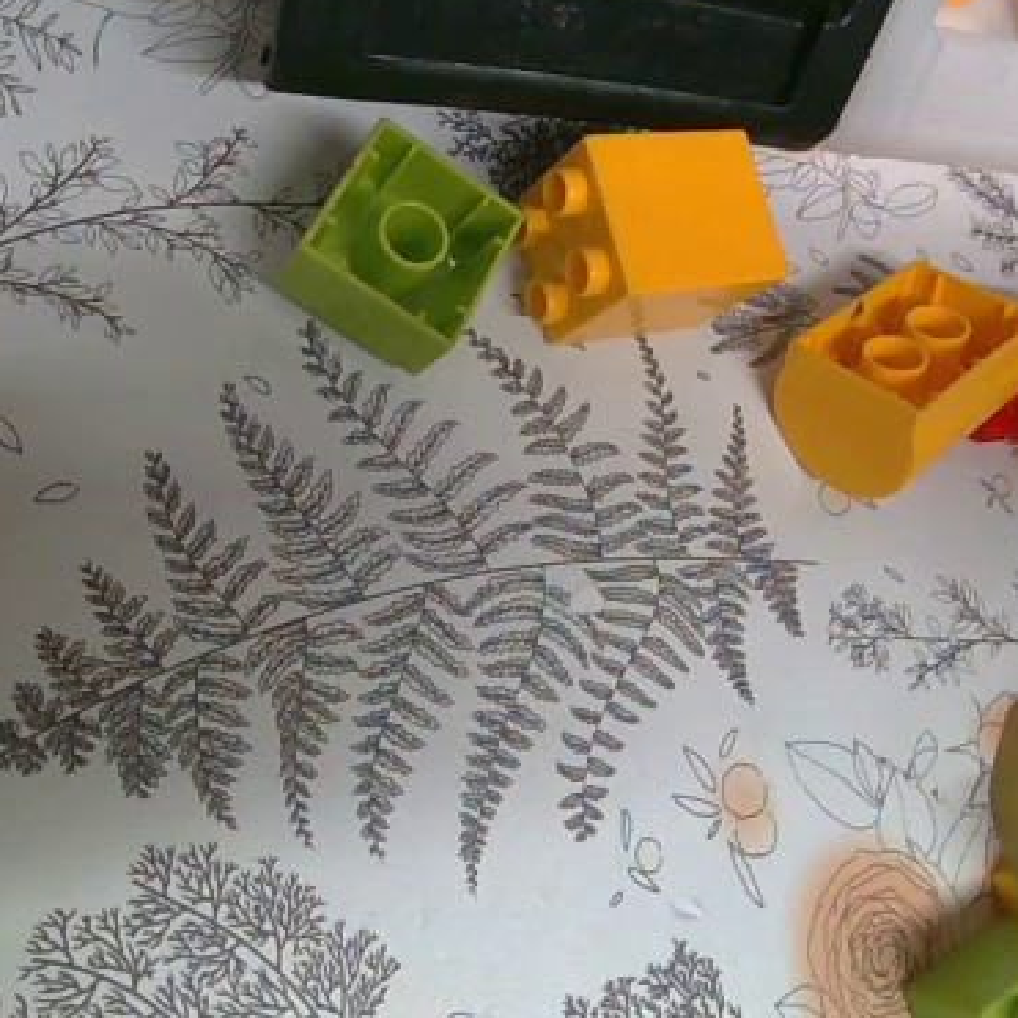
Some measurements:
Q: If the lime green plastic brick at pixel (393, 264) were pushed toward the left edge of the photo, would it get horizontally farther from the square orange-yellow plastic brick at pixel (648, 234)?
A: Yes.
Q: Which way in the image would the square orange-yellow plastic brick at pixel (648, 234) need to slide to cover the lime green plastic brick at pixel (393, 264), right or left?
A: Left.
